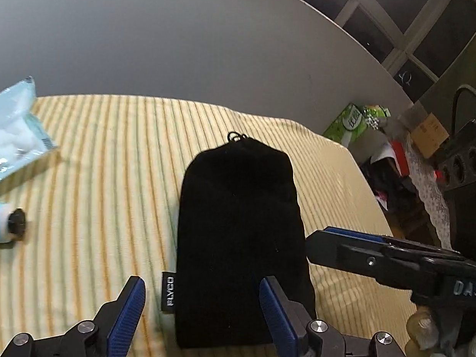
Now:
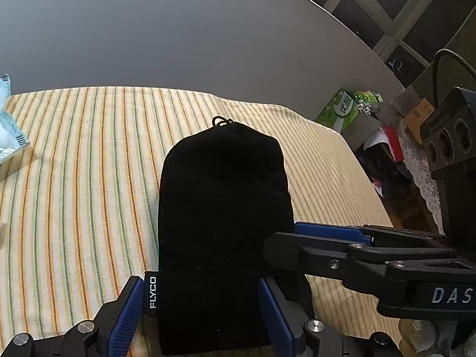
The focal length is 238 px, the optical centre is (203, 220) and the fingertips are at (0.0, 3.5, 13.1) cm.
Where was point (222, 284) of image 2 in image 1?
[235, 286]
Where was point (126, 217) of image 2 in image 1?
[148, 221]
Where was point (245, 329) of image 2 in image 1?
[253, 327]
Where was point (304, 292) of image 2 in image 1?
[306, 295]
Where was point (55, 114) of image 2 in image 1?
[80, 119]
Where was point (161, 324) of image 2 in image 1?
[177, 320]
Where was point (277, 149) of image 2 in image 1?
[287, 163]
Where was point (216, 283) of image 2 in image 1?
[230, 285]
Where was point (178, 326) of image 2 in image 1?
[194, 322]
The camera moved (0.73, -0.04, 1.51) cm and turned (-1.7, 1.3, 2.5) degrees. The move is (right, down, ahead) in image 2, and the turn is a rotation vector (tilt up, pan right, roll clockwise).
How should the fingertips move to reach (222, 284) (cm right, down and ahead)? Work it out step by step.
In image 1: (235, 286)
Lens distortion: small
Without the rotation = (235, 286) rotated by (1.7, -1.3, -2.5) degrees = (232, 277)
Disparity in x = 232 - 222 = 10 px
Pixels from centre = 232 - 203 = 29 px
Depth = (focal length * move right - pixels from centre * move ahead) / disparity = (238 * 0.73 - 29 * 1.51) / 10 = (173.74 - 43.79) / 10 = 129.95 / 10 = 13.0 cm
Right of the camera = (x - centre x) * depth / focal length = (222 - 203) * 13.0 / 238 = 1.0 cm
Down from the camera = (y - centre y) * depth / focal length = (284 - 220) * 13.0 / 238 = 3.5 cm
From the fingertips = (right, down, depth) - fingertips = (1.0, 3.5, 13.0) - (0.0, 3.5, 13.1) = (1.0, 0.0, -0.1) cm
Between the fingers? yes
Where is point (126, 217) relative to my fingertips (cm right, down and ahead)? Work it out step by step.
In image 1: (148, 221)
Lens distortion: too large to triangulate
Estimated depth: about 14.5 cm
Right of the camera: about -4.9 cm
Down from the camera: about -0.2 cm
From the fingertips = (right, down, depth) - fingertips = (-4.9, -0.2, 14.5) - (0.0, 3.5, 13.1) = (-4.9, -3.7, 1.4) cm
Between the fingers? no
